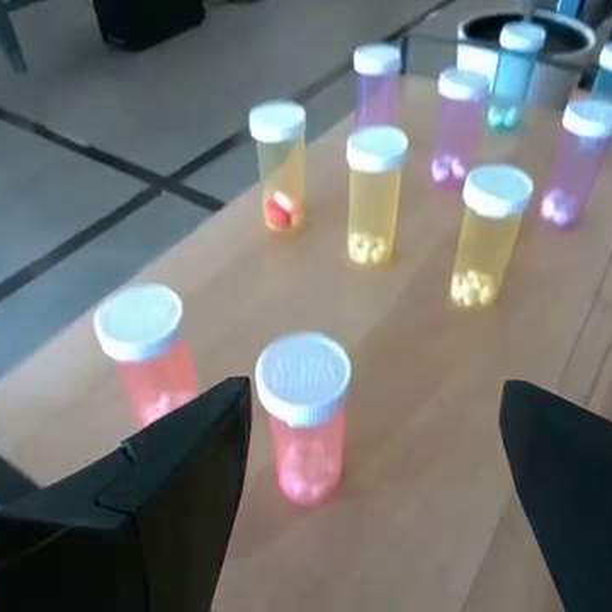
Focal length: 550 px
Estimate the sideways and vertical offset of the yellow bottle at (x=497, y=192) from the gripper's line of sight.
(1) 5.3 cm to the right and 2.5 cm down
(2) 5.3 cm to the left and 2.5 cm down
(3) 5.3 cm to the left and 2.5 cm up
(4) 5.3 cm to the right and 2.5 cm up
(4) 5.3 cm to the right and 2.5 cm up
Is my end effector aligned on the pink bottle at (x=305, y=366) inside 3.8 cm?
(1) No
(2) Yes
(2) Yes
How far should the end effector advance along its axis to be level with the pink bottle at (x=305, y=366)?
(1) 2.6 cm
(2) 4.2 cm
(2) 4.2 cm
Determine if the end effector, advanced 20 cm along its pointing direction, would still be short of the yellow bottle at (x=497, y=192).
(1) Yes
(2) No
(2) No
